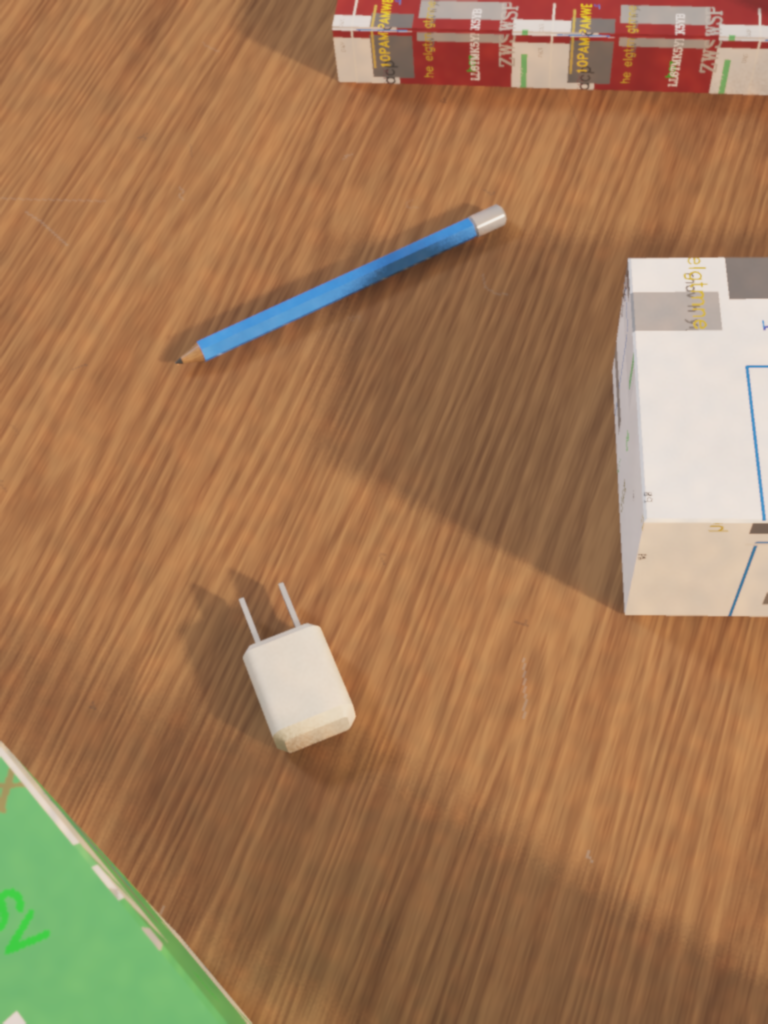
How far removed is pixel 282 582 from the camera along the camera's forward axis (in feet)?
1.30

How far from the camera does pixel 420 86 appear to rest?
0.51 metres

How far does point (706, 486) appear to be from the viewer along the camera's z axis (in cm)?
34.8

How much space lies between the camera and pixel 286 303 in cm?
45.4

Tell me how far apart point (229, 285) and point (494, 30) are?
0.14 m

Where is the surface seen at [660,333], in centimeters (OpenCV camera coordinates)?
(7.9, -5.1, 37.5)

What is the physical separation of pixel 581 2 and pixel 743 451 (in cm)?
22.6

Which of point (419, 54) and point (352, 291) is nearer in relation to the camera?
point (352, 291)

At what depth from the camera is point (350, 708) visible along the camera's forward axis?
1.221ft

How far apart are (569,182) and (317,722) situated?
23.1 cm

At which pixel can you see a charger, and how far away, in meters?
[297,684], 0.374 meters

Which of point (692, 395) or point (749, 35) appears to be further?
point (749, 35)

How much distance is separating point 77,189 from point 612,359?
0.21 metres

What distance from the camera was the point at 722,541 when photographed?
0.35 m

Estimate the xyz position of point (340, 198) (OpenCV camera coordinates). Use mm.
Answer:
(-16, -117, 487)

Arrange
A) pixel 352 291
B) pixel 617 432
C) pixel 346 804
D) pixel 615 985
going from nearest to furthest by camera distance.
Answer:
pixel 615 985 → pixel 346 804 → pixel 617 432 → pixel 352 291

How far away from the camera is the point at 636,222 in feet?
1.55

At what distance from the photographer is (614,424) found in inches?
16.89
